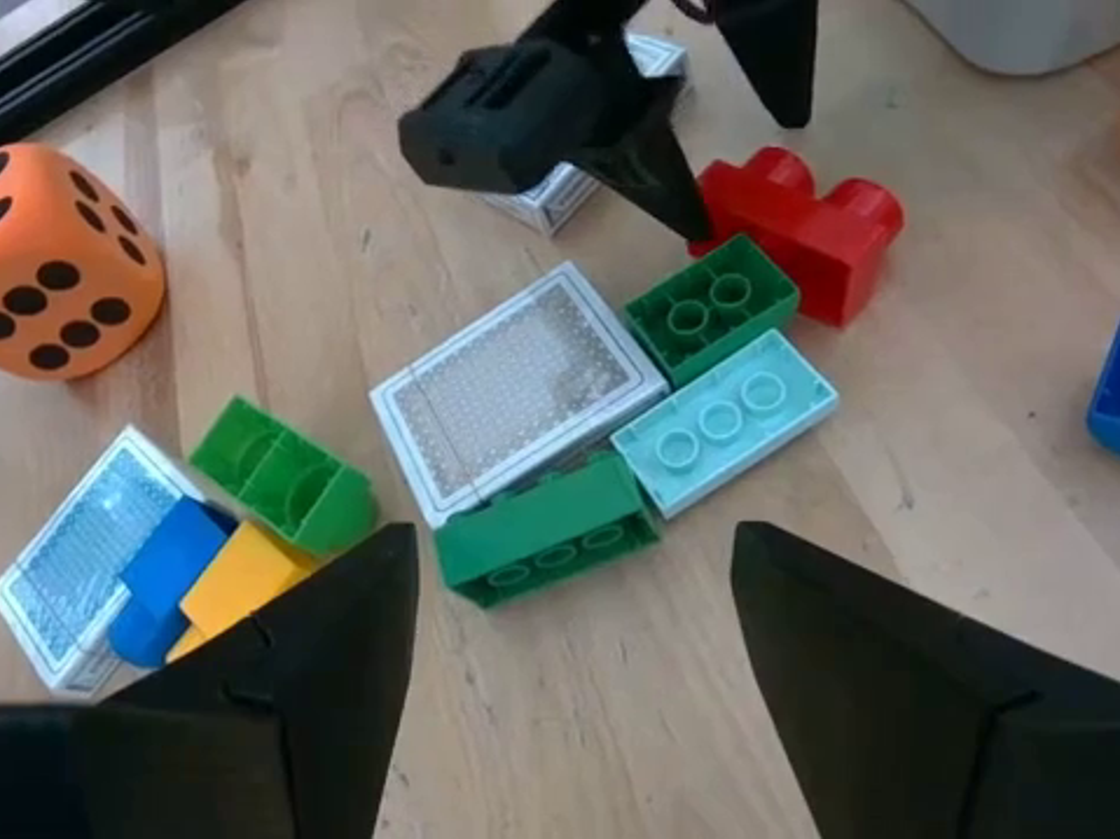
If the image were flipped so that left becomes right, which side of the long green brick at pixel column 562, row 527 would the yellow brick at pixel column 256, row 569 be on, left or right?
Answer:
right
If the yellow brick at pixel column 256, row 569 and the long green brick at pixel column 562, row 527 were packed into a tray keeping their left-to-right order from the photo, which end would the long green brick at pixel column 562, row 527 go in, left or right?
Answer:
right
